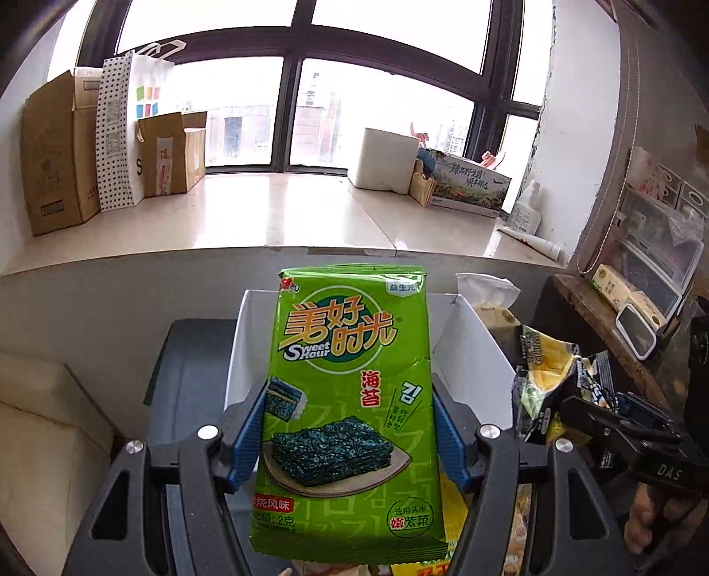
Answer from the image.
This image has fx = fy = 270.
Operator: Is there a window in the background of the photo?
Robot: Yes, there is a window in the background.
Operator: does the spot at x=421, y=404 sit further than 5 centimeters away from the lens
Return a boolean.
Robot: true
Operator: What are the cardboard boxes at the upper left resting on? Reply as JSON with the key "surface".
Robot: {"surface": "windowsill"}
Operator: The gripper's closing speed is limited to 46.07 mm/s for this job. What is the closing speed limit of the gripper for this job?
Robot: The closing speed limit is 46.07 mm/s.
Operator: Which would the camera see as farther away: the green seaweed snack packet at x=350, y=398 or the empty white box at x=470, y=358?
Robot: the empty white box
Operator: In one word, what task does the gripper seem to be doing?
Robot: Grasping
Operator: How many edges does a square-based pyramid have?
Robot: Eight edges
